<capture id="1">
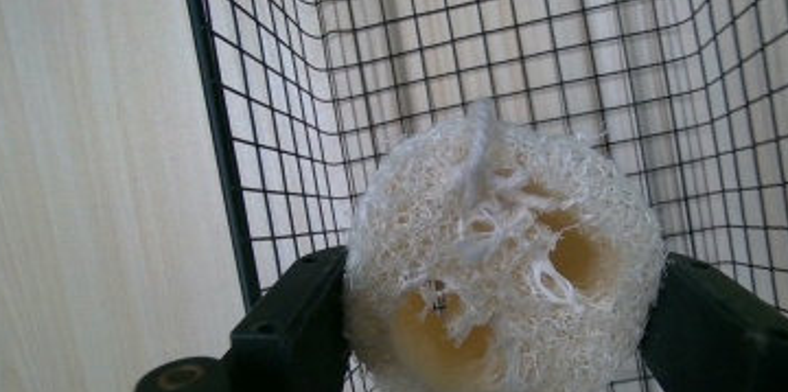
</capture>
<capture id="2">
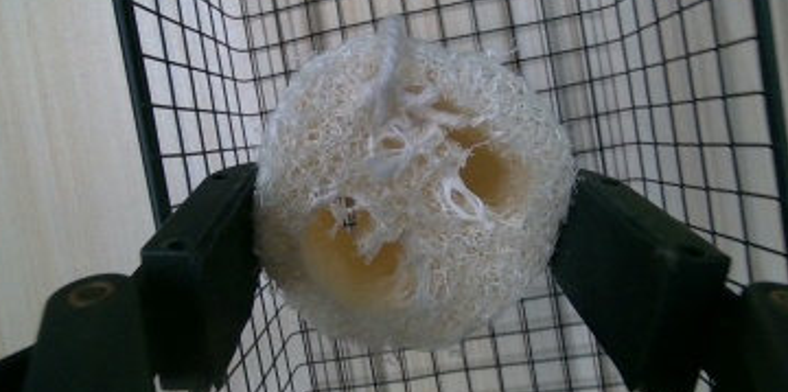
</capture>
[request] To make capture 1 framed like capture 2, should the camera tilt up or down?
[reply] Down.
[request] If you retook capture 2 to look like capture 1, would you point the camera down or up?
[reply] Up.
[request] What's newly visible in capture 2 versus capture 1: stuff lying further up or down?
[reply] Down.
